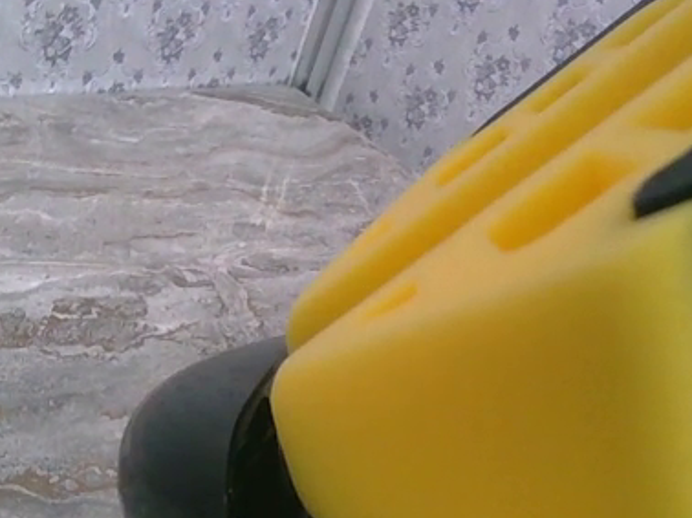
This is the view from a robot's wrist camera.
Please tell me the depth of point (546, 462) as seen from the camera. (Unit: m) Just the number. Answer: 0.039
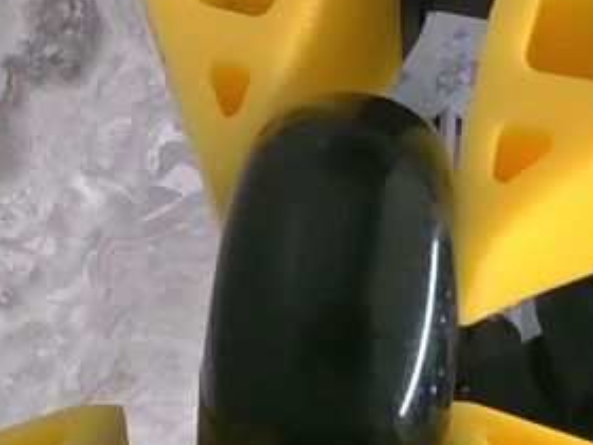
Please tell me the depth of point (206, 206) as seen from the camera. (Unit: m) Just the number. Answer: 0.485
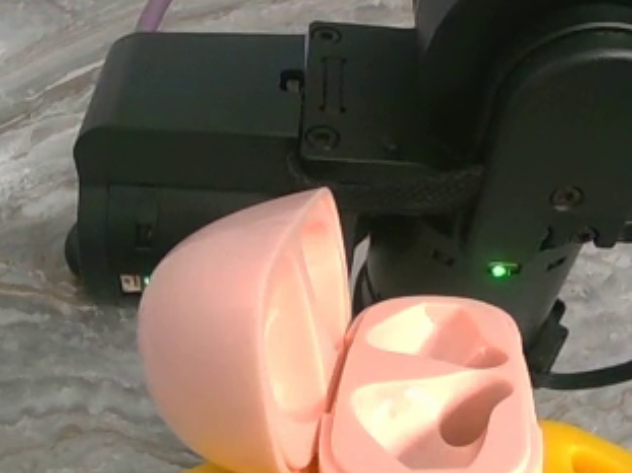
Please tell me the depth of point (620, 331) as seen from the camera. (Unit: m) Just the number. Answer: 0.411
